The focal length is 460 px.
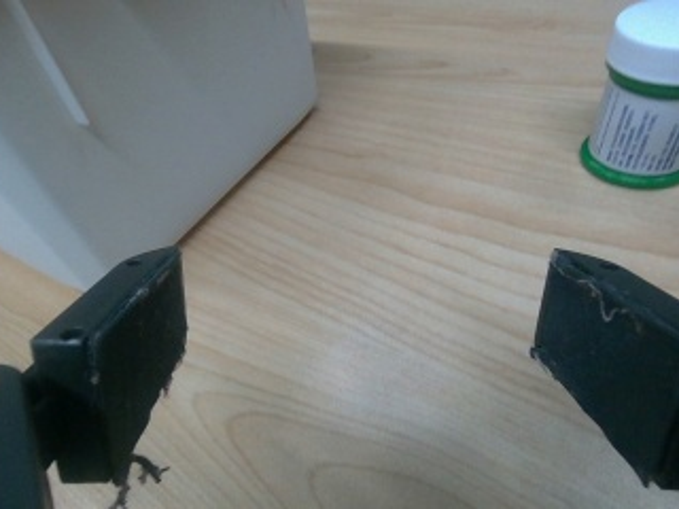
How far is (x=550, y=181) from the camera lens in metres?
0.19

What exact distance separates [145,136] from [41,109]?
35 mm

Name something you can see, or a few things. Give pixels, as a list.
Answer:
- green band [667, 90]

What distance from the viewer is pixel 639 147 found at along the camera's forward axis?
170 mm

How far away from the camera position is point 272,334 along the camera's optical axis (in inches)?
6.12

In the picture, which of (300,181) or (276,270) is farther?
(300,181)

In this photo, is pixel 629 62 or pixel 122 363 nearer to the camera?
pixel 122 363

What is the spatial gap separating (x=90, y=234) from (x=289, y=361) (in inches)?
3.15

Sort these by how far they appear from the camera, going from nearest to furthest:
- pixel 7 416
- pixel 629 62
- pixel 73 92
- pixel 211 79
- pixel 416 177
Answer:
pixel 7 416, pixel 73 92, pixel 629 62, pixel 211 79, pixel 416 177

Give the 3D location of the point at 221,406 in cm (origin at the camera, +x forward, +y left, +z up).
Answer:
(14.0, 3.6, -4.7)

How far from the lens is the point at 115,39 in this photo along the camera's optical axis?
13.5 centimetres

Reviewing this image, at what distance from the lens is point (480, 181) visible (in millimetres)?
194

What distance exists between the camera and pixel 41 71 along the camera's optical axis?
119mm

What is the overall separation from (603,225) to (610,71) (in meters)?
0.05

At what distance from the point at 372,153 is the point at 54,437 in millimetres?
180

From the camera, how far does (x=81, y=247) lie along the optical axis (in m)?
0.15

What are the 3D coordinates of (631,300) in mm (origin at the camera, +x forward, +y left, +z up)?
(74, -46, -7)

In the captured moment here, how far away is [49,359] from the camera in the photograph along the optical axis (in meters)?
0.06
